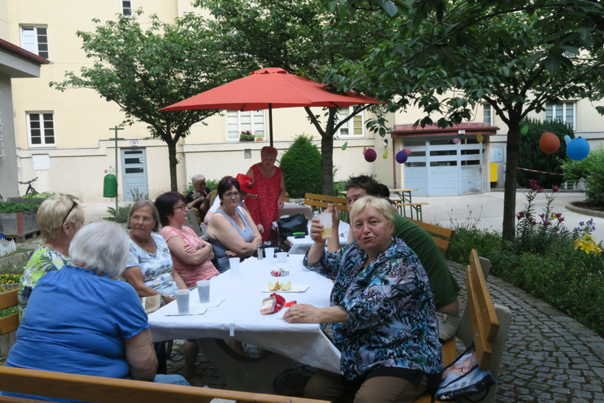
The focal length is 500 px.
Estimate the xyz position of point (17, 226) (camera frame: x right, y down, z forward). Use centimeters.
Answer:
(-593, 52, 1032)

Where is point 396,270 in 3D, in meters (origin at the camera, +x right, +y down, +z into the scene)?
(0.45, 0.33, 2.39)

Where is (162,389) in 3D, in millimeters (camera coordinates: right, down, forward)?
(-449, 605, 1600)

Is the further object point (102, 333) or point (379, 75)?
point (379, 75)

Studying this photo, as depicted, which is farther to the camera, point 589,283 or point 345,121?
point 345,121

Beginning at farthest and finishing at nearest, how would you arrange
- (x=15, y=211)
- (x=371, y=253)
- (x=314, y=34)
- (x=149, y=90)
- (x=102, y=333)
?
(x=149, y=90), (x=15, y=211), (x=314, y=34), (x=371, y=253), (x=102, y=333)

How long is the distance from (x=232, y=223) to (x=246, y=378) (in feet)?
7.06

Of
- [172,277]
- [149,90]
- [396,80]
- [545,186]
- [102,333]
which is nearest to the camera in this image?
[102,333]

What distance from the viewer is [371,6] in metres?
3.61

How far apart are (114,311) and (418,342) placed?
141 centimetres

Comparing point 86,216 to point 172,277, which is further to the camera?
point 86,216

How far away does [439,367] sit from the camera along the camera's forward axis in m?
2.43

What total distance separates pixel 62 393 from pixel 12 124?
13020 millimetres

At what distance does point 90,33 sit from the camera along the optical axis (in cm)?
1305

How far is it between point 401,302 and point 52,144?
932 inches

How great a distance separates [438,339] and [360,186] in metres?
1.43

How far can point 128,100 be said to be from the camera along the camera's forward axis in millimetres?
12648

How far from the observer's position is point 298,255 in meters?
4.36

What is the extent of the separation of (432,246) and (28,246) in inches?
353

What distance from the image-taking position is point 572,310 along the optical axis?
5.04 meters

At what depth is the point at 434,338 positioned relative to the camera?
2447 millimetres

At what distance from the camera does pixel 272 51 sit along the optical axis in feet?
33.2

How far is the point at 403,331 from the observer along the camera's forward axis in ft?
7.78
